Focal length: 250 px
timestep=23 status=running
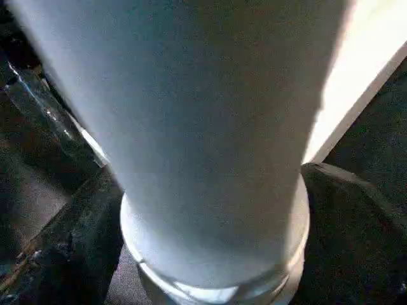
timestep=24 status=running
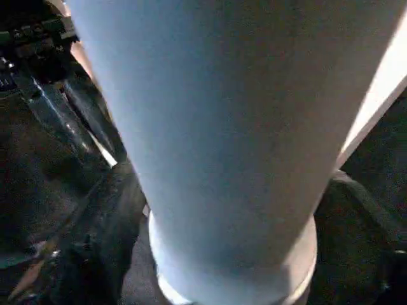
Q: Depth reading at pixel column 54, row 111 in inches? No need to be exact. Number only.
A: 7
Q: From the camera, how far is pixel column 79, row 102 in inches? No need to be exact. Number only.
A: 7
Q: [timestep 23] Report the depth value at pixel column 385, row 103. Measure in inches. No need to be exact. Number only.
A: 6
